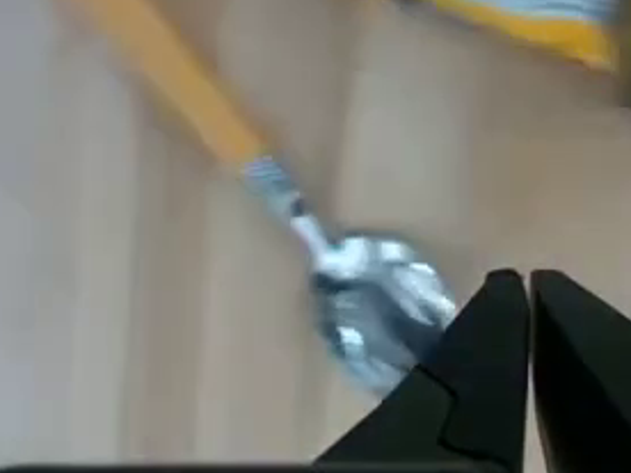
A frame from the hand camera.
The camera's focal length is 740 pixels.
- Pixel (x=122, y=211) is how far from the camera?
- about 261 mm
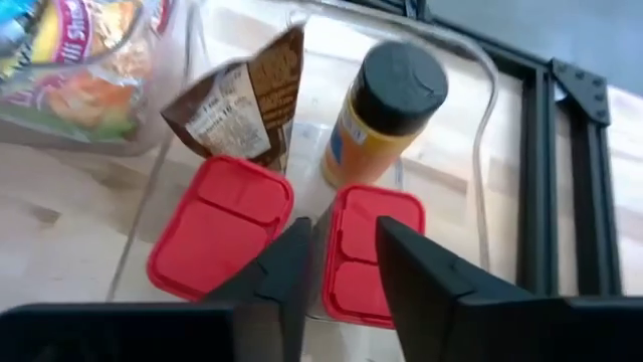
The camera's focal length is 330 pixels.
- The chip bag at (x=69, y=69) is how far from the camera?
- about 202 mm
